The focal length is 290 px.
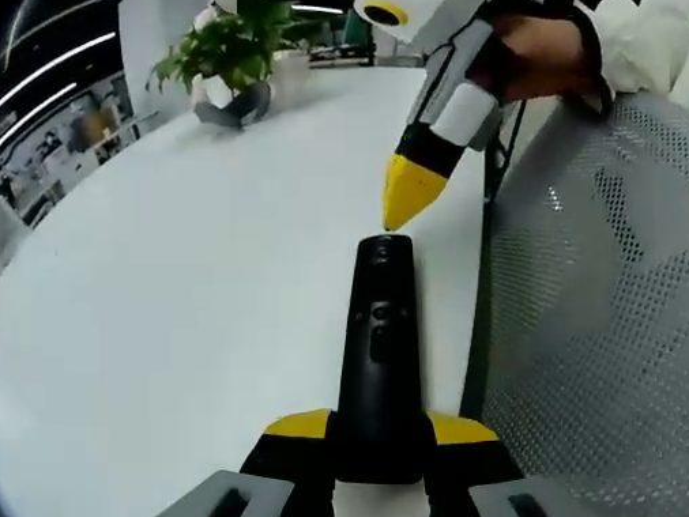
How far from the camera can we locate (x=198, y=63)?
47.0cm

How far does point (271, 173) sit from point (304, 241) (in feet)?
0.478

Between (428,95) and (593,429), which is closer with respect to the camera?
(593,429)

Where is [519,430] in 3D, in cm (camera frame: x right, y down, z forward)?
(8.1, 8.3, 10.1)

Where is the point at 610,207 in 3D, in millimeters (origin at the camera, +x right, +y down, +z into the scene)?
(140, -30, 102)

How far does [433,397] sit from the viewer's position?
0.123 meters

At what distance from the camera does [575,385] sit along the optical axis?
3.46 inches

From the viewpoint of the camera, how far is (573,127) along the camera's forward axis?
5.63 inches

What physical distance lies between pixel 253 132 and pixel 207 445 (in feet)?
1.628

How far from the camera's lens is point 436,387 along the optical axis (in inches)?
5.00

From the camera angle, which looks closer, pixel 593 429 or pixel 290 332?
pixel 593 429

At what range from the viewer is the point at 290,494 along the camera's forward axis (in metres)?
0.052

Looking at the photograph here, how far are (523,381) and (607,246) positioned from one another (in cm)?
8.3

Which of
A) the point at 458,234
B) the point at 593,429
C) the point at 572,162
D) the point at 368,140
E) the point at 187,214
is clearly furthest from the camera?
the point at 368,140

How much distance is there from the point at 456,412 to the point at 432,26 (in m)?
0.207

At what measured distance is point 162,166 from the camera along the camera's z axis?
0.443m

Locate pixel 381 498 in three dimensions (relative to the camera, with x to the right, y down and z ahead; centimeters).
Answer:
(1.2, 10.2, 9.0)

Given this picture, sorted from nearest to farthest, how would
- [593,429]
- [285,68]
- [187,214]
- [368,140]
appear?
[593,429] → [187,214] → [368,140] → [285,68]

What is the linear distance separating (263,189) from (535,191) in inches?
10.15

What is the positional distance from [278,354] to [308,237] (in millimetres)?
101

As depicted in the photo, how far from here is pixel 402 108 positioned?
1.645ft

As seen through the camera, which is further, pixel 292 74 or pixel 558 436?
pixel 292 74

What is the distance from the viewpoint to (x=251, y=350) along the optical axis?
0.510 feet
